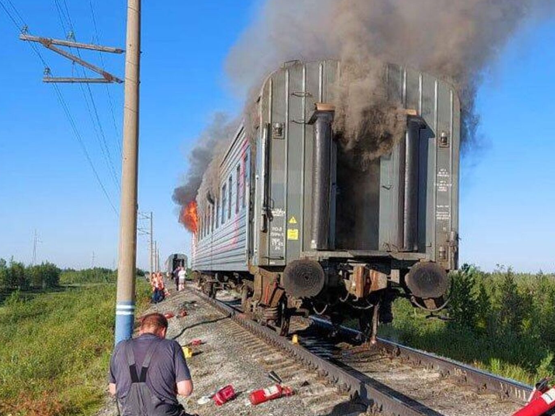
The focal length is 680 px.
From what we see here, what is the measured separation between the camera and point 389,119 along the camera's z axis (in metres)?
9.16

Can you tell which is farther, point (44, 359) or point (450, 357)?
point (44, 359)

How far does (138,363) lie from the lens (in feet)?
14.1

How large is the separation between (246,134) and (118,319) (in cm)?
398

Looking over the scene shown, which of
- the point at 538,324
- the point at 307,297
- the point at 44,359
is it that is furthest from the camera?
the point at 538,324

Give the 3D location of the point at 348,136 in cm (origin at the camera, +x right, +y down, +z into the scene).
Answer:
(97, -98, 925)

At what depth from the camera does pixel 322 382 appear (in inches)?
312

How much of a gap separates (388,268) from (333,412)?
124 inches

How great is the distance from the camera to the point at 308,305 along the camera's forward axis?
10.1m

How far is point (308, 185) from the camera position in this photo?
9291 mm

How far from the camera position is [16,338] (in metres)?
33.2

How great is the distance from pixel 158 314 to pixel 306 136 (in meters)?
5.24

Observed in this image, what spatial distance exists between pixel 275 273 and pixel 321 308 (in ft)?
4.06

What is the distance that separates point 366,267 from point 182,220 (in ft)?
72.9

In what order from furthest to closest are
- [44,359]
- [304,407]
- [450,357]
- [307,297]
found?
[44,359] → [450,357] → [307,297] → [304,407]

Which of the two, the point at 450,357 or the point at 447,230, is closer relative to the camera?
the point at 447,230

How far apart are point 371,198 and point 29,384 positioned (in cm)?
671

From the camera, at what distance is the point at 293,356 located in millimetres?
9688

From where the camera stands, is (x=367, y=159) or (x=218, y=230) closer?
(x=367, y=159)

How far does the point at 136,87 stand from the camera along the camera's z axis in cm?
858

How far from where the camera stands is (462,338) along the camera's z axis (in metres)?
15.1

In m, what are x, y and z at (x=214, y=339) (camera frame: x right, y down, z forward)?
(-1.24, 2.58, 13.25)

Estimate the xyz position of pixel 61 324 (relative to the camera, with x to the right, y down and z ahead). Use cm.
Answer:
(-1048, 563, 3271)
